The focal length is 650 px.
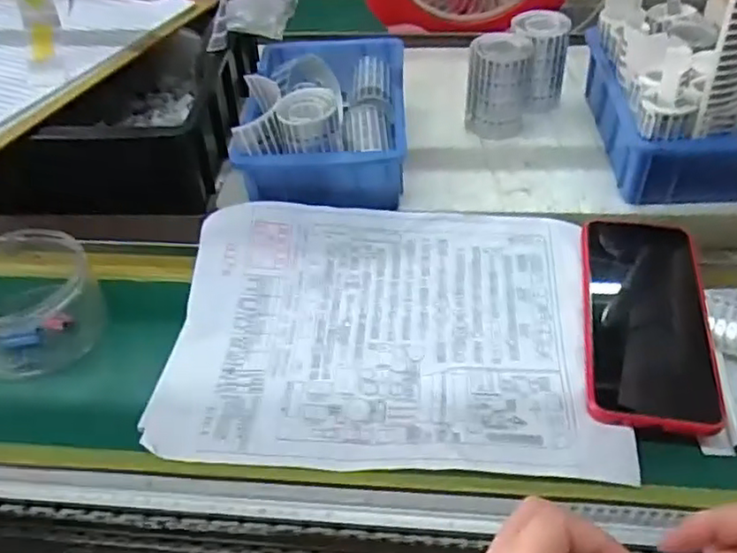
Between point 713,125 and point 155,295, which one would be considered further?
point 155,295

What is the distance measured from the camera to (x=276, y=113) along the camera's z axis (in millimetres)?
479

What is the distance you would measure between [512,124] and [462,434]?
1.028 ft

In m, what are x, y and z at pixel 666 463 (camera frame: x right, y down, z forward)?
(0.174, 0.109, 0.381)

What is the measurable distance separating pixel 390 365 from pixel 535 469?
11.3cm

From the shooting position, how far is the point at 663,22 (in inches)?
21.53

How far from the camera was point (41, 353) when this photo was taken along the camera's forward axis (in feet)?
1.53

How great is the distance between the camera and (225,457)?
1.284 ft

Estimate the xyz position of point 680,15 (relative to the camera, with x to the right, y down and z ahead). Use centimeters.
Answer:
(26.3, -22.0, 54.9)

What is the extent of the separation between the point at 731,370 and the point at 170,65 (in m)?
0.56

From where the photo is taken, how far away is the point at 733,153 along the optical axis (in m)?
0.47

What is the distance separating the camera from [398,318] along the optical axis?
456mm

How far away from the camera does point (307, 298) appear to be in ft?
1.55

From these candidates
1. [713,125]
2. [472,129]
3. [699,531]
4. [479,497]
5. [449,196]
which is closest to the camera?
[699,531]

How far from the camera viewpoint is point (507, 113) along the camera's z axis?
22.87 inches

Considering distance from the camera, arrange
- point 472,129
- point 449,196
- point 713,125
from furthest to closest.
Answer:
point 472,129 → point 449,196 → point 713,125

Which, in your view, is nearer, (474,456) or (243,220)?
(474,456)

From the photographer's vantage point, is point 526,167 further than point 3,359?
Yes

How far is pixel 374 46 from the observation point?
0.61 meters

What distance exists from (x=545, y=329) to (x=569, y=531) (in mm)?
191

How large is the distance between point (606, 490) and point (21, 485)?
34.1cm

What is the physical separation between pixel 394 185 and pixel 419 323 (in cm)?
11.6

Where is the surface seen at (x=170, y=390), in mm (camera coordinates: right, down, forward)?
(-130, 75, 431)
